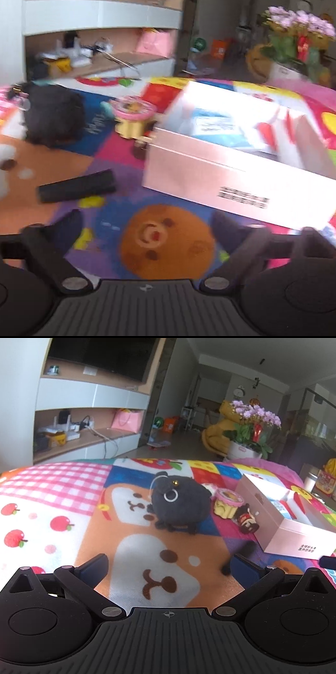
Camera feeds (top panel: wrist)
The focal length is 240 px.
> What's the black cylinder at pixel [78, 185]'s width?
That'd be about 0.8 in.
